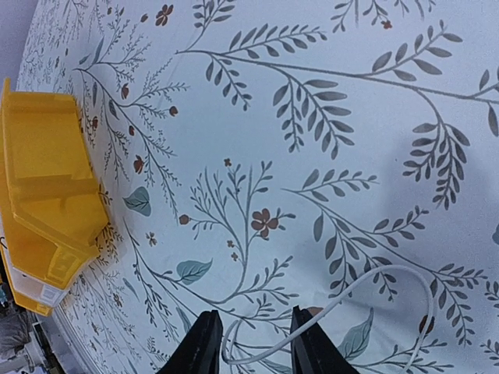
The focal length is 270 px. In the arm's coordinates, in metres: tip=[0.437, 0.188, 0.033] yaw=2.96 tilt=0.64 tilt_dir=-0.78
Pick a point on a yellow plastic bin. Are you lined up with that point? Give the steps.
Yellow plastic bin: pixel (54, 217)
Where the gripper would land if it went straight down: (283, 292)
Gap right in the image ≈ -0.150 m
Gap up in the image ≈ 0.026 m
Image right, in the arm's axes = (cos(yaw), sin(yaw)) = (cos(2.96), sin(2.96)) = (-0.984, 0.181)
Image up, in the arm's axes = (-sin(yaw), cos(yaw)) = (-0.181, -0.984)
Move = gap right · image right + gap up · image up = -0.150 · (-0.984, 0.181) + 0.026 · (-0.181, -0.984) = (0.143, -0.053) m
Goal = tip + move = (0.437, 0.188) + (0.143, -0.053) = (0.580, 0.135) m
Length of the move = √(0.143² + (-0.053)²) = 0.153 m
Lined up (within 0.02 m)? 0.153 ≥ 0.02, so no
